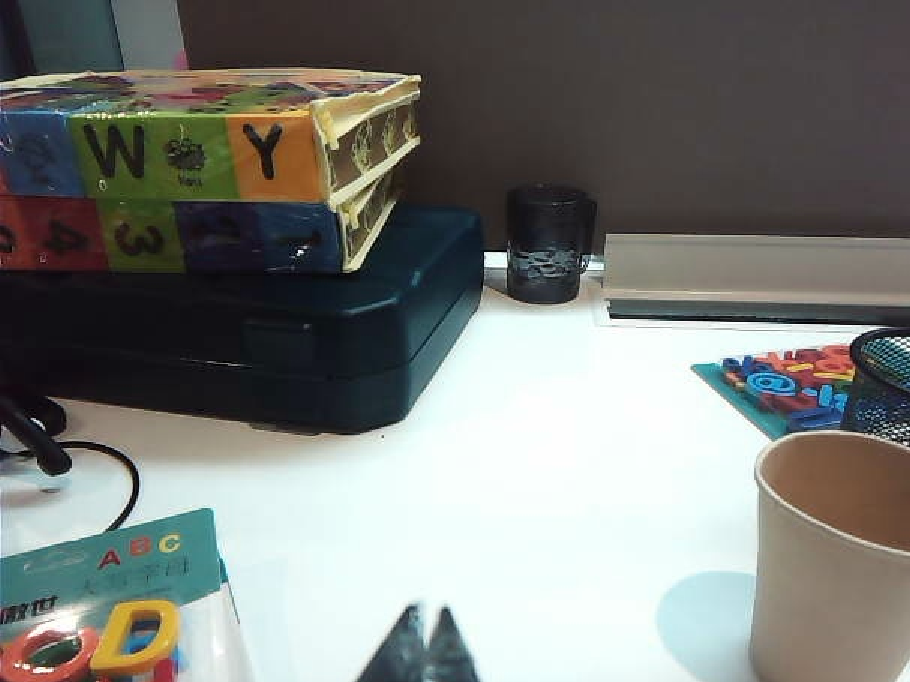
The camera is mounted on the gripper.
Q: Tell me which way, left or right, the TCP should go for the dark case located at (270,330). Tell me briefly.
A: The lateral correction needed for the dark case located at (270,330) is to the left.
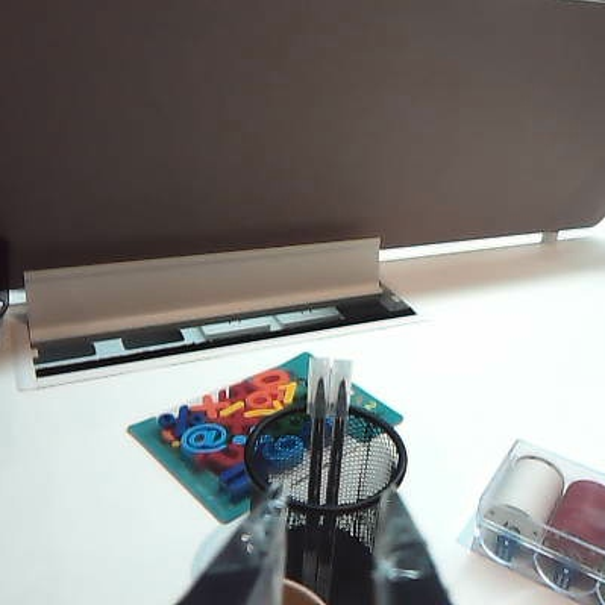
Q: Tell me which way, left or right, the TCP should go for the pen container located at (328,470). Tell me briefly.
A: The lateral correction needed for the pen container located at (328,470) is to the left.
